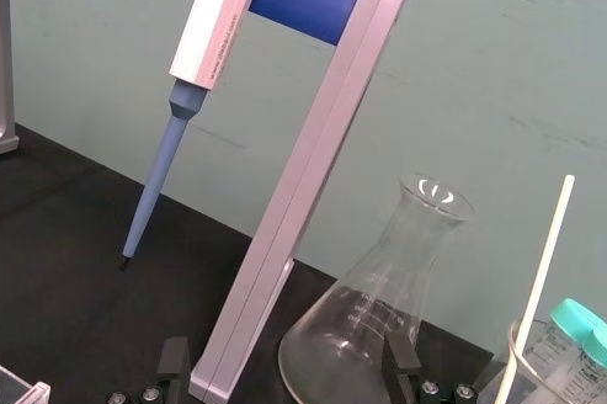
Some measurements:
open gripper how much for the teal cap at pixel (570,315)?
It's about 2 cm across.

So how far away from us is the teal cap at pixel (570,315) in this picture?
About 27 cm from the camera.

